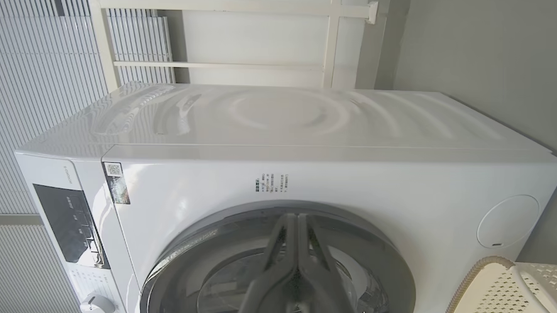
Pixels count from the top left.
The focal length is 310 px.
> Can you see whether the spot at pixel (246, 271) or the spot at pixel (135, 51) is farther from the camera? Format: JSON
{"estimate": "spot at pixel (135, 51)"}
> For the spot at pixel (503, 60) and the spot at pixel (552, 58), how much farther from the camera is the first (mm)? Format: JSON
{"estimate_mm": 124}
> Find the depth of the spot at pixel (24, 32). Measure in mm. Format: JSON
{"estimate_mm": 1363}
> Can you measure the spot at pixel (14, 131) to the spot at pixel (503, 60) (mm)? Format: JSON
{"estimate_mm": 1960}
